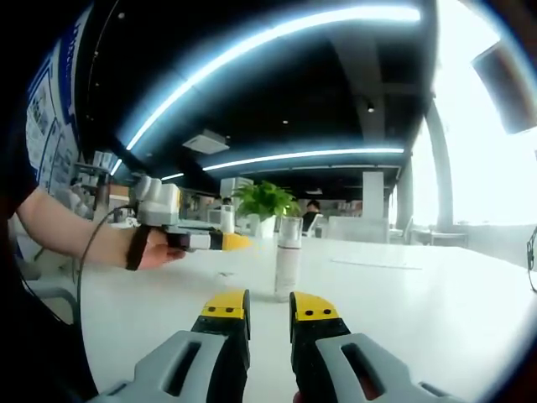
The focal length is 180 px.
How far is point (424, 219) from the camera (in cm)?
241.3
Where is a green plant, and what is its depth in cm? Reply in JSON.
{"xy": [267, 201], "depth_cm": 93.8}
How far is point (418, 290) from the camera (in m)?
0.229
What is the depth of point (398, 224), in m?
4.145
